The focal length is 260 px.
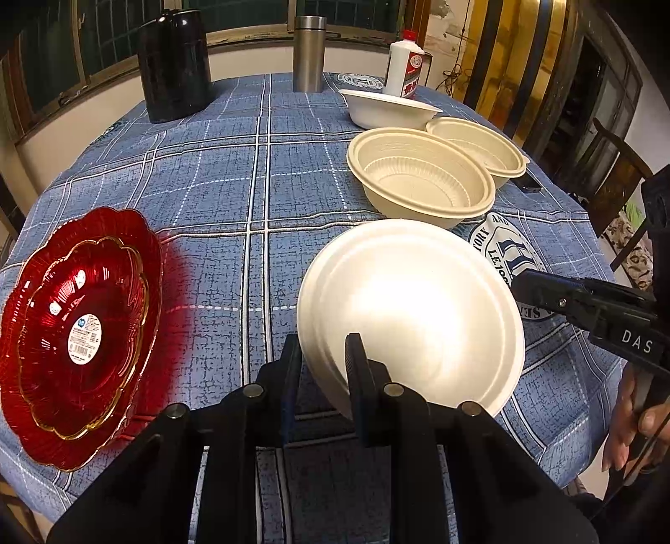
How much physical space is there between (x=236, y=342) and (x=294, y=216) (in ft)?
0.369

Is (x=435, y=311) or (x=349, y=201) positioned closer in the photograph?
(x=435, y=311)

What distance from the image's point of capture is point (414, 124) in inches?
11.11

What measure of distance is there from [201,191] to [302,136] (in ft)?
0.477

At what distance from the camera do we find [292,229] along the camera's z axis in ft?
0.653

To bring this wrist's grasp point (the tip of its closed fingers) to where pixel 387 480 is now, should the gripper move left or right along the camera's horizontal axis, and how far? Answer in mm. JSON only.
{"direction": "right", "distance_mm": 34}

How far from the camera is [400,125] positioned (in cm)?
27.8

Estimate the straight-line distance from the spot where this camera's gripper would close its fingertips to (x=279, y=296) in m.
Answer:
0.048

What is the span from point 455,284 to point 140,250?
21.7 centimetres

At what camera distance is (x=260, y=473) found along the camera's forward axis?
9.9cm

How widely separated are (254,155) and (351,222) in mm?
151

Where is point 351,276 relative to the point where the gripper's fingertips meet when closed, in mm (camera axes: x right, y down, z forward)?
(18, -33, 25)

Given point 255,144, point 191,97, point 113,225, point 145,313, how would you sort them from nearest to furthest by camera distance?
point 145,313 → point 113,225 → point 255,144 → point 191,97

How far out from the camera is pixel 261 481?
0.096m

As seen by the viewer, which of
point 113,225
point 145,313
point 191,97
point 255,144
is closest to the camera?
point 145,313

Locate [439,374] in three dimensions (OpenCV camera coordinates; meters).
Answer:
(0.073, 0.062, 0.140)

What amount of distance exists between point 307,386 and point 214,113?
17.60 inches

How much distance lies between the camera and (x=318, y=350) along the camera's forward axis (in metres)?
0.118

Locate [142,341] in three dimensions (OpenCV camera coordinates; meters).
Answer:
(-0.099, 0.037, 0.114)

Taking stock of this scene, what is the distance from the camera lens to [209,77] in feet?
1.212

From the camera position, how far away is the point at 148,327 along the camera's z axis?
0.117 m

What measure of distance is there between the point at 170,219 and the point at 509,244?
1.033 ft

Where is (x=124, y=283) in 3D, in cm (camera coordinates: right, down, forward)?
(-14.5, 0.7, 14.8)

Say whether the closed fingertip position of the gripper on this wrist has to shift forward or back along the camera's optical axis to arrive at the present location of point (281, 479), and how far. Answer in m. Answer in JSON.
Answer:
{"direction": "back", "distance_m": 0.032}

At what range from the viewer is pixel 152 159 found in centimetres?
25.2

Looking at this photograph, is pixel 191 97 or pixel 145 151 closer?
pixel 145 151

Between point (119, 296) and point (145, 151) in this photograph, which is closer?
point (119, 296)
